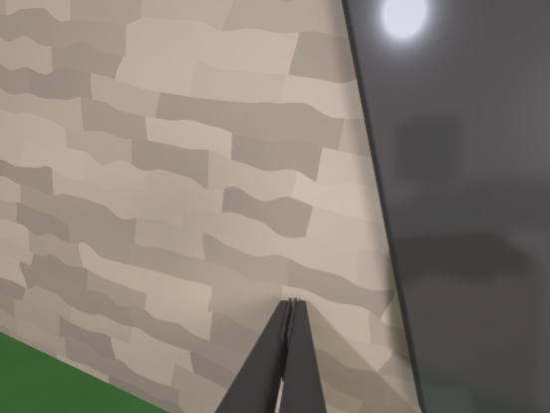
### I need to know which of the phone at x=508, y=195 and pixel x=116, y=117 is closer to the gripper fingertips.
phone at x=508, y=195

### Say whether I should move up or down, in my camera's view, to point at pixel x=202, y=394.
down

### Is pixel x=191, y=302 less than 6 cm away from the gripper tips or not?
yes

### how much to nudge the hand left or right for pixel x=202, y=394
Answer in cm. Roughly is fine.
left by 4

